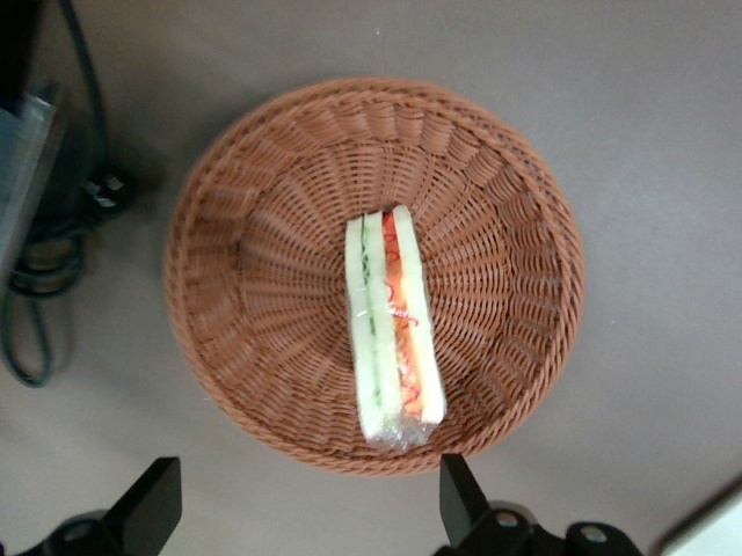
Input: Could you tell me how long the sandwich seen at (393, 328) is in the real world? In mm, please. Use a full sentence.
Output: End to end, the sandwich seen at (393, 328) spans about 155 millimeters.
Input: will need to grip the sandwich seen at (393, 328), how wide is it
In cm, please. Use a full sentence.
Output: The sandwich seen at (393, 328) measures 5.1 centimeters across.
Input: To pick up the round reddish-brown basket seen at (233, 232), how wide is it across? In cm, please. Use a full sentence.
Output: In reality, the round reddish-brown basket seen at (233, 232) is 28.5 centimeters wide.
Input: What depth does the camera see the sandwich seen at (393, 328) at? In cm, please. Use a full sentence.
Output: The camera sees the sandwich seen at (393, 328) at a depth of 27.5 centimeters.
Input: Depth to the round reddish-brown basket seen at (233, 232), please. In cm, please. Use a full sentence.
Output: The camera is separated from the round reddish-brown basket seen at (233, 232) by 34.1 centimeters.
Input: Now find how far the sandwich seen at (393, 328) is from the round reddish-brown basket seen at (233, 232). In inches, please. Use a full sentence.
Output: The 3D distance between the round reddish-brown basket seen at (233, 232) and the sandwich seen at (393, 328) comes to 5.9 inches.
